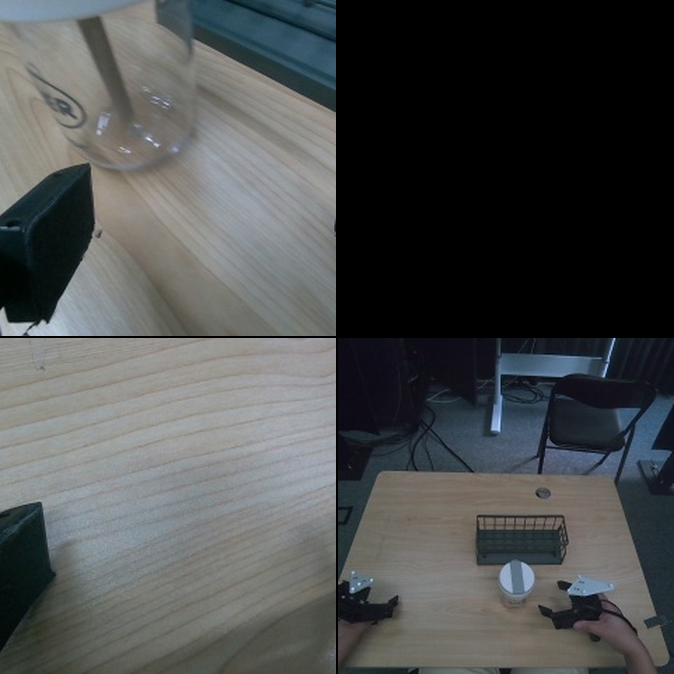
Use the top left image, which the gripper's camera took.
Query: quick check: the point at (62, 220) or the point at (196, 232) closer to cam? Format: JSON
Result: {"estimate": "point at (62, 220)"}
Query: i need the depth for the point at (49, 200)
[cm] Format: JSON
Result: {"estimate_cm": 7.2}
Query: Which of the point at (199, 234) and the point at (329, 87) is the camera farther from? Format: JSON
Result: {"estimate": "point at (329, 87)"}
Query: In this picture, how far from the camera is the point at (287, 103)? [cm] Format: JSON
Result: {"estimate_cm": 17.7}
Query: Using depth, how far is the point at (49, 200) from the point at (199, 234)? [cm] Format: JSON
Result: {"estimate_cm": 7.9}
